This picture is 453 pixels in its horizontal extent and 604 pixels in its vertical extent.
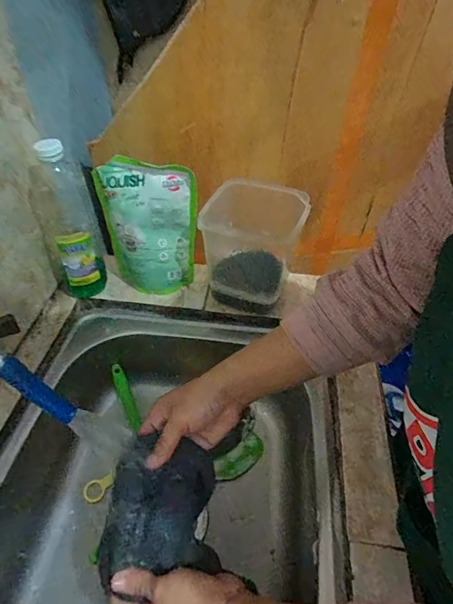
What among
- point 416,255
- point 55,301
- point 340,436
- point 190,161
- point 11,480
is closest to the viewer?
point 416,255

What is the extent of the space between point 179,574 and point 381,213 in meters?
0.813

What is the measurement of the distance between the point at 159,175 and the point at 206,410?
0.300m

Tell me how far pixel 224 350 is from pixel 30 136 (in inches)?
15.52

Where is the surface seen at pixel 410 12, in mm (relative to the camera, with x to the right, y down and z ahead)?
(286, -449, 609)

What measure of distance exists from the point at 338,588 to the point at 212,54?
671 millimetres

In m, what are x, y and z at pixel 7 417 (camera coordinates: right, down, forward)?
(-0.264, 0.139, 0.474)

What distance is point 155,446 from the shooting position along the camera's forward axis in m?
0.390

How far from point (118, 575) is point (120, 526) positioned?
0.039 metres

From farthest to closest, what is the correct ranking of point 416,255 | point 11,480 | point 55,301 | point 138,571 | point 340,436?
point 55,301, point 11,480, point 340,436, point 138,571, point 416,255

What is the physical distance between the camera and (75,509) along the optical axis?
539 mm

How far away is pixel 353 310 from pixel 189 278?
1.023 ft

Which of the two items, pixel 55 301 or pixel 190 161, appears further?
pixel 190 161

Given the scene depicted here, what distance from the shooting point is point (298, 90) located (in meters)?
0.639

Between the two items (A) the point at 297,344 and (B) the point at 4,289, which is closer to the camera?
(A) the point at 297,344

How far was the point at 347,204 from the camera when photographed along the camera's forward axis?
2.795 ft

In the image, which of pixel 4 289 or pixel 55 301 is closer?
pixel 4 289

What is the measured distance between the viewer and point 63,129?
2.702ft

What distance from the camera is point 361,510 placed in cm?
40.3

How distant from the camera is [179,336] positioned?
23.77 inches

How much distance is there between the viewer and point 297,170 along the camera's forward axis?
76.1cm

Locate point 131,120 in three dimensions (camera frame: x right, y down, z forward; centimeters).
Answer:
(-15.0, -28.7, 62.0)

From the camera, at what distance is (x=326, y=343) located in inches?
15.31
